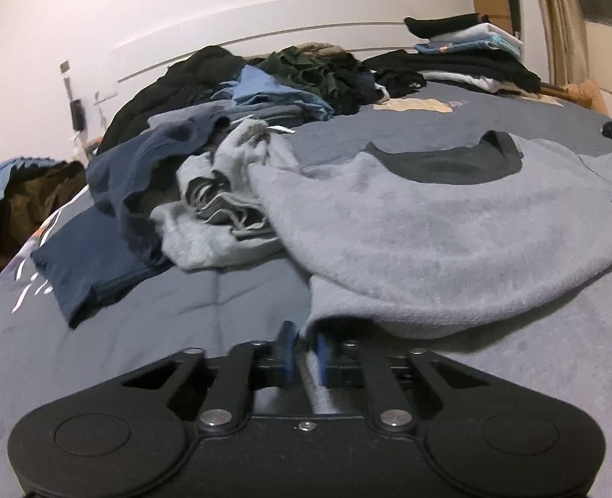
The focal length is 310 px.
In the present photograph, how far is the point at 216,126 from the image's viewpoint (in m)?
0.322

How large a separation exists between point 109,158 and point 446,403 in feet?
1.465

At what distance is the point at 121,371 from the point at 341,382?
15.3cm

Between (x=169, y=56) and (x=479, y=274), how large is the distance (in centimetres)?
171.9

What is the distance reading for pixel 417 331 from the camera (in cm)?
13.5

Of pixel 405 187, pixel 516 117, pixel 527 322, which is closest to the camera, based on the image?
pixel 527 322

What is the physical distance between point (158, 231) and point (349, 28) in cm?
171.2

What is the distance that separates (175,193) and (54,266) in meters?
0.198

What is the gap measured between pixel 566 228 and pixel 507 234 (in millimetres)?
72

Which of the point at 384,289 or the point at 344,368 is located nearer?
the point at 344,368

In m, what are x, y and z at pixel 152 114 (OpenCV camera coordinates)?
(-0.607, -0.532, 1.019)

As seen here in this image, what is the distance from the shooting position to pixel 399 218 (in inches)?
7.71

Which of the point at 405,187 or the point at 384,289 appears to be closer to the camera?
the point at 384,289

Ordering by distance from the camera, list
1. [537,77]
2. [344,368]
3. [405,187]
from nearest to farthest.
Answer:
[344,368] → [405,187] → [537,77]

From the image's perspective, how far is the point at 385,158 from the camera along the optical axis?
1.122 feet

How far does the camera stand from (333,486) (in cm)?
4.0

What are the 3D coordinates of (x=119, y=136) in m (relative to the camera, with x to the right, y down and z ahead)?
(-0.808, -0.488, 1.082)

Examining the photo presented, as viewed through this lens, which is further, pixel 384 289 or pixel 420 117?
pixel 420 117

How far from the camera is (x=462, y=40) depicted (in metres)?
0.794

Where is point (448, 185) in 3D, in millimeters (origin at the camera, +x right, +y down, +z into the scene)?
(147, -66, 289)

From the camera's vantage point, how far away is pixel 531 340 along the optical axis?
12.8 cm

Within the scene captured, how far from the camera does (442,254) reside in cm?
16.7

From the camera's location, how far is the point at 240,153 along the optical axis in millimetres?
296
